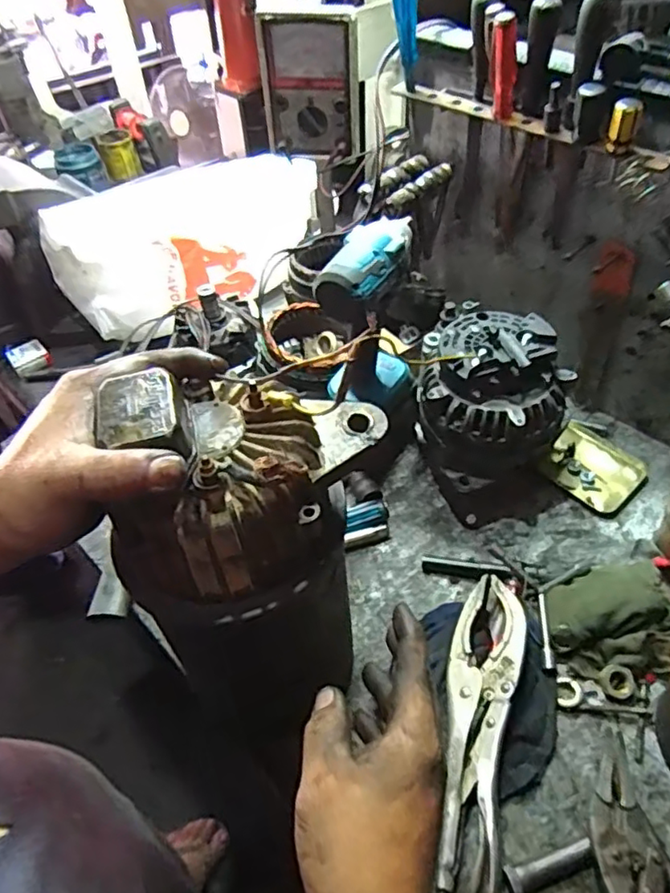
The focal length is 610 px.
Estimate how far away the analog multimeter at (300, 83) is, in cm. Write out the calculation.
Opposite edges: (304, 10), (316, 158)
True size: about 18.9 cm
Size in the image = sqrt((316 - 304)^2 + (158 - 10)^2) = 148 px
Depth = focal length * true size / size in the image = 610 * 18.9 / 148 = 77.9 cm
